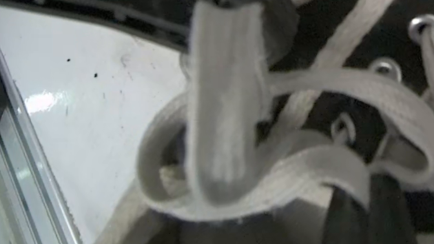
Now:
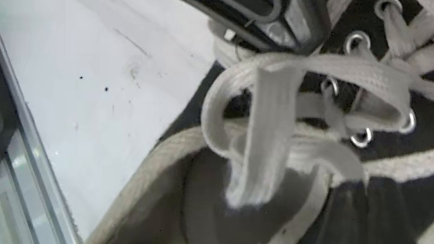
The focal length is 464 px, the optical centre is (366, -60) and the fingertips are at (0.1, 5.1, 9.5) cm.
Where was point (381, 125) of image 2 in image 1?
[409, 178]
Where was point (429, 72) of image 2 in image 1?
out of view
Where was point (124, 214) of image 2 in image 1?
out of view
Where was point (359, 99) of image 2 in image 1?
[385, 146]
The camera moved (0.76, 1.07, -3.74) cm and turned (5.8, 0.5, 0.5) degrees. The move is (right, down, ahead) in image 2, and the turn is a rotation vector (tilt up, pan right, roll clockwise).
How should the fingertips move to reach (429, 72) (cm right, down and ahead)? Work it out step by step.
Match in image 1: out of view, so can't triangulate
Depth ≈ 12.4 cm
Right of the camera ≈ 1.7 cm
Down from the camera ≈ 3.3 cm
From the fingertips = (right, down, depth) - fingertips = (1.7, 3.3, 12.4) - (0.1, 5.1, 9.5) = (1.6, -1.8, 2.9) cm
Between the fingers? no
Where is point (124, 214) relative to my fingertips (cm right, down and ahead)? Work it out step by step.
Match in image 1: out of view, so can't triangulate
Depth ≈ 13.6 cm
Right of the camera ≈ -7.1 cm
Down from the camera ≈ 7.5 cm
From the fingertips = (right, down, depth) - fingertips = (-7.1, 7.5, 13.6) - (0.1, 5.1, 9.5) = (-7.2, 2.4, 4.1) cm
Between the fingers? no
